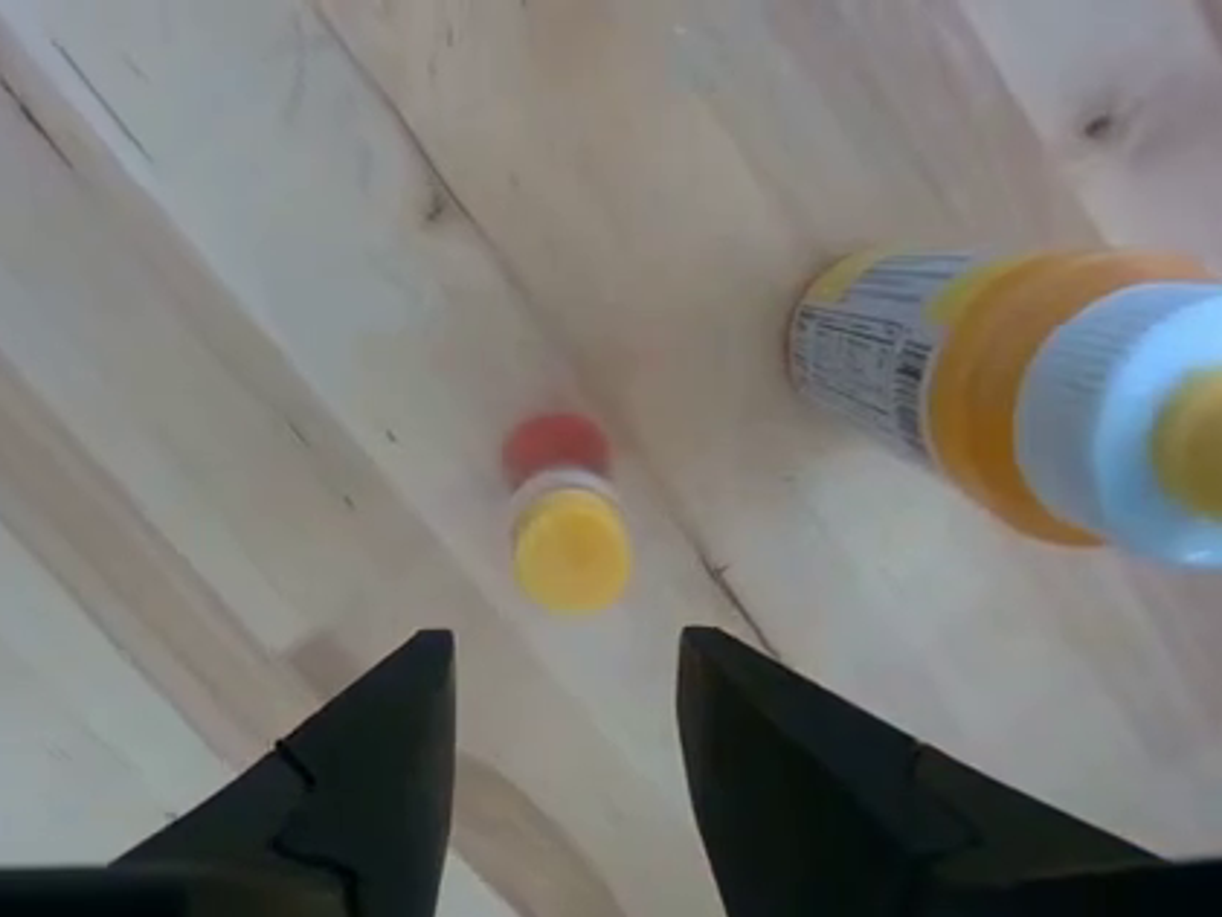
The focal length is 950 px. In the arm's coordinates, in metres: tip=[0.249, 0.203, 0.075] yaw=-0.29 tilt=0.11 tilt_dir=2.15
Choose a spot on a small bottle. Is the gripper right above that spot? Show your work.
Small bottle: at (581, 523)
Spot straight below the gripper: (589, 611)
Offset right in the image ≈ -0.002 m
Offset up in the image ≈ 0.012 m
Image right, in the arm's axes = (cos(yaw), sin(yaw)) = (cos(-0.29), sin(-0.29)) = (0.958, -0.286)
Image up, in the arm's axes = (-sin(yaw), cos(yaw)) = (0.286, 0.958)
Move = offset right * image right + offset up * image up = -0.002 * (0.958, -0.286) + 0.012 * (0.286, 0.958) = (0.002, 0.012) m
New position = tip + move = (0.249, 0.203) + (0.002, 0.012) = (0.251, 0.215) m
Length of the move = sqrt(0.002^2 + 0.012^2) = 0.012 m
Lined up (within 0.02 m)? 0.012 < 0.02, so yes
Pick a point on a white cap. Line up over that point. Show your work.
White cap: at (1162, 332)
Spot straight below the gripper: (589, 611)
Offset right in the image ≈ 0.052 m
Offset up in the image ≈ 0.040 m
Image right, in the arm's axes = (cos(yaw), sin(yaw)) = (cos(-0.29), sin(-0.29)) = (0.958, -0.286)
Image up, in the arm's axes = (-sin(yaw), cos(yaw)) = (0.286, 0.958)
Move = offset right * image right + offset up * image up = 0.052 * (0.958, -0.286) + 0.040 * (0.286, 0.958) = (0.061, 0.023) m
New position = tip + move = (0.249, 0.203) + (0.061, 0.023) = (0.310, 0.226) m
Length of the move = sqrt(0.061^2 + 0.023^2) = 0.065 m
Lined up before moving (within 0.02 m)? 0.065 >= 0.02, so no
